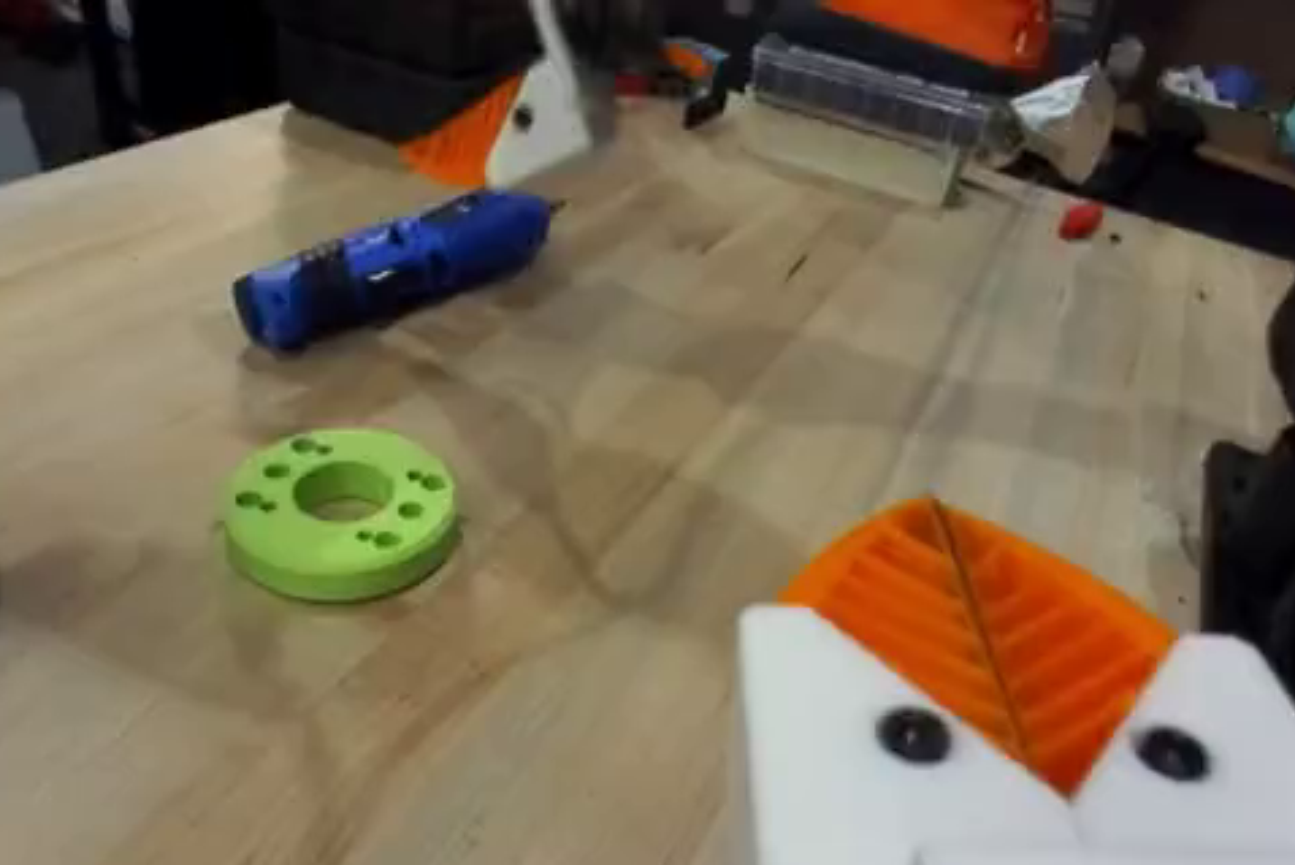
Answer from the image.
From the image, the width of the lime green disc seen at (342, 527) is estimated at eight centimetres.
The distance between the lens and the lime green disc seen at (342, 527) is thirty-seven centimetres.
